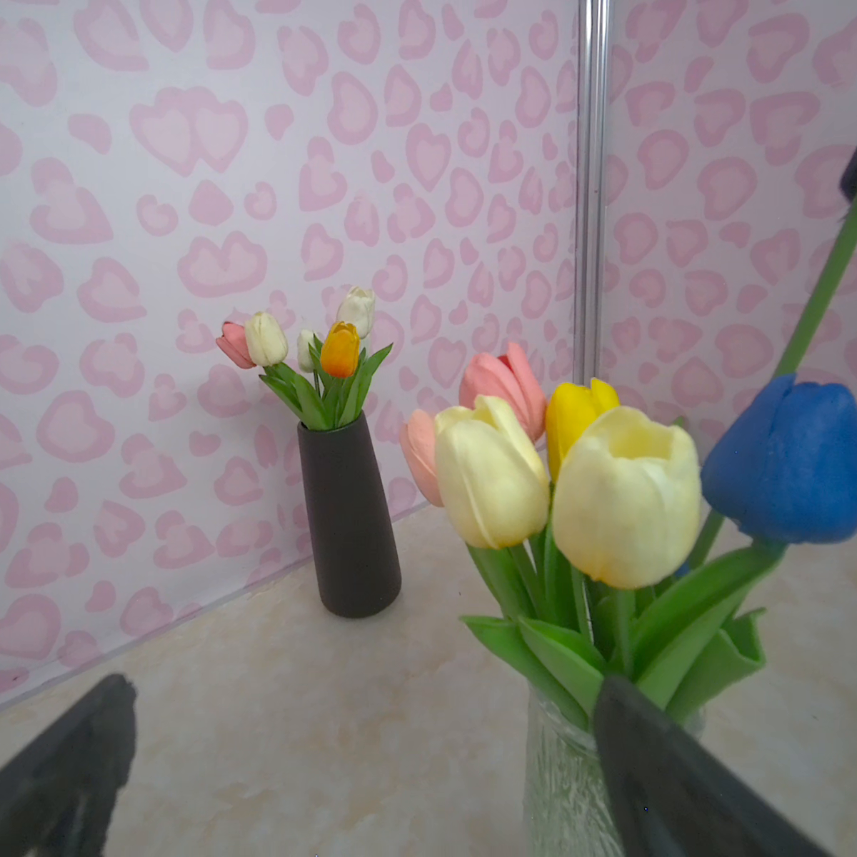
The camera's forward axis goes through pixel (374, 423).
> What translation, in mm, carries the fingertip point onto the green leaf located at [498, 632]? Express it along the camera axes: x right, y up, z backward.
(45, -9, -57)
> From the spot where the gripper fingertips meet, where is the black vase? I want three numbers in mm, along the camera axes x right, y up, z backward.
(-12, -13, -392)
